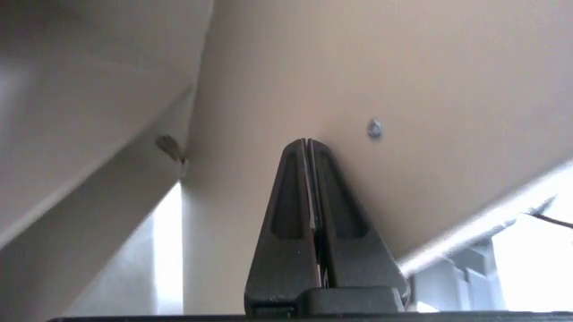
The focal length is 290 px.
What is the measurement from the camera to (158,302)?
0.62 meters

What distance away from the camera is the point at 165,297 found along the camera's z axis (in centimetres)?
62.7
